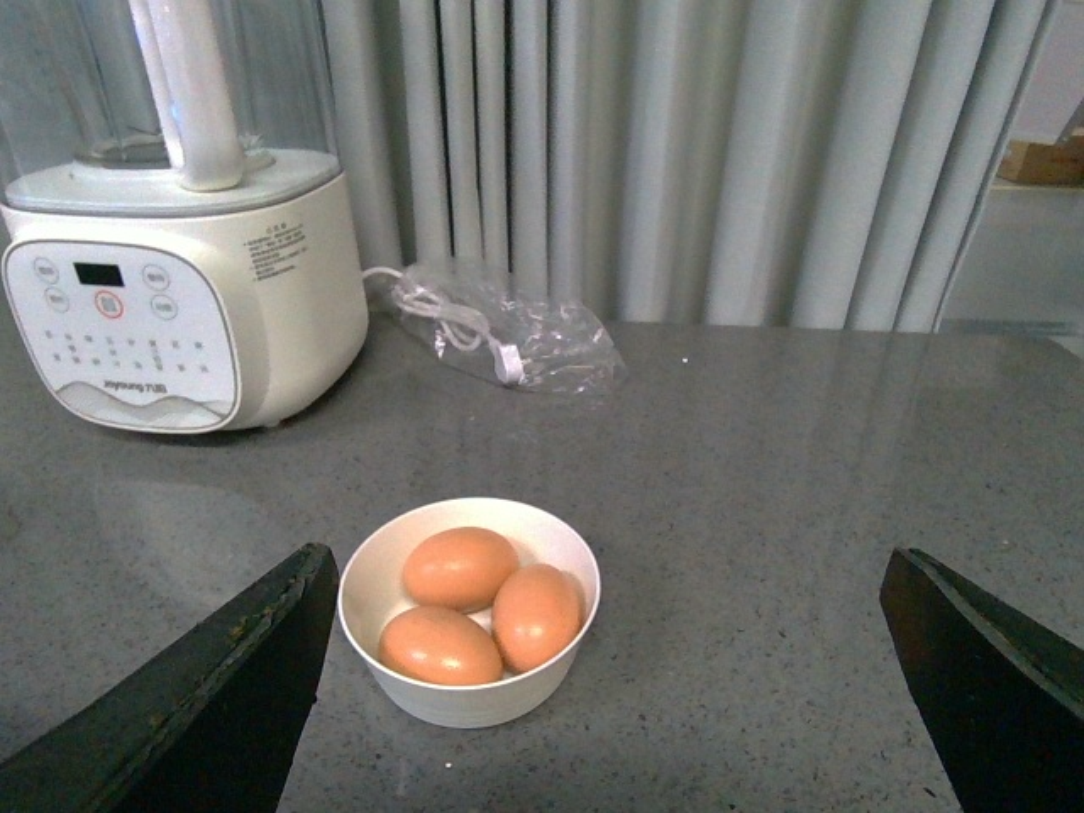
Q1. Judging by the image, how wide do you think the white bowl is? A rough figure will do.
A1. 12 cm

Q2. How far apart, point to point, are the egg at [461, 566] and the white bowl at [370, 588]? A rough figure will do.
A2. 5 cm

